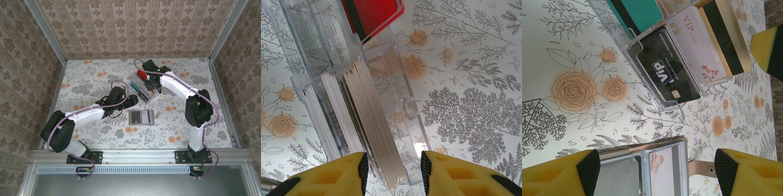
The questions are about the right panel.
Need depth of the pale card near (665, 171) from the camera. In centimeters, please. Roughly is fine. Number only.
20

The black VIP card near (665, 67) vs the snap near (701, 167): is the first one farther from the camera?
no

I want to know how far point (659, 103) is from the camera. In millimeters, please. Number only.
221

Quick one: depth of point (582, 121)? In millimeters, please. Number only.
157

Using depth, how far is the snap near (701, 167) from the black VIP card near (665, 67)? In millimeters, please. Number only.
166

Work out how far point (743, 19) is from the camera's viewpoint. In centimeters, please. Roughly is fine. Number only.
43

